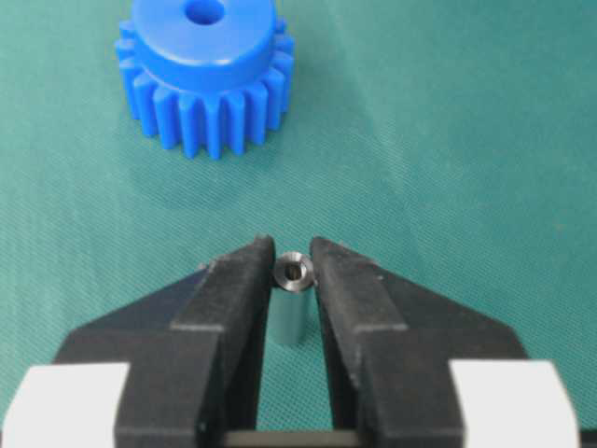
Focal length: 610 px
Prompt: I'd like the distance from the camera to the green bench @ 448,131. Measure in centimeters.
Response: 24.6 cm

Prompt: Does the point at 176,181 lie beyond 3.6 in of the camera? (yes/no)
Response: yes

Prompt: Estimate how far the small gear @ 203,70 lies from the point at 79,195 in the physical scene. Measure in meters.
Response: 0.065 m

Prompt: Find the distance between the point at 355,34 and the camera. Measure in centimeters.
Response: 26.7 cm

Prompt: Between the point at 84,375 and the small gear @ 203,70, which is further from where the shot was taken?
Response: the small gear @ 203,70

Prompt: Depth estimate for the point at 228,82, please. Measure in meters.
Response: 0.205 m

